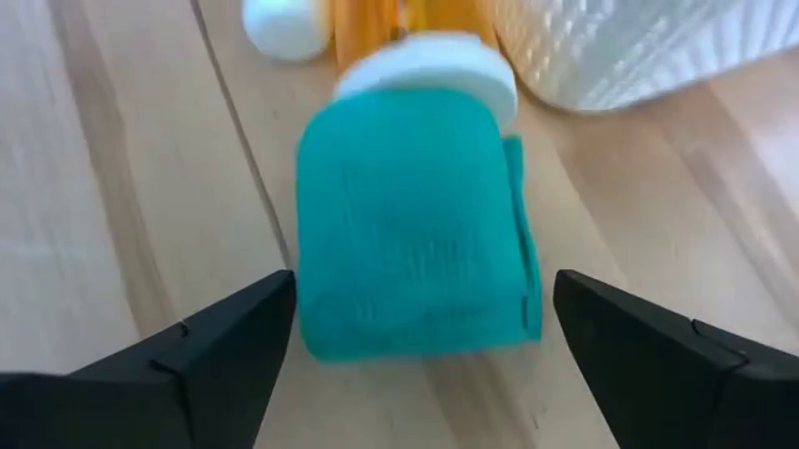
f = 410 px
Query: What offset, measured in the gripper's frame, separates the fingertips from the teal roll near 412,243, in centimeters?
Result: left by 1; up by 2; back by 2
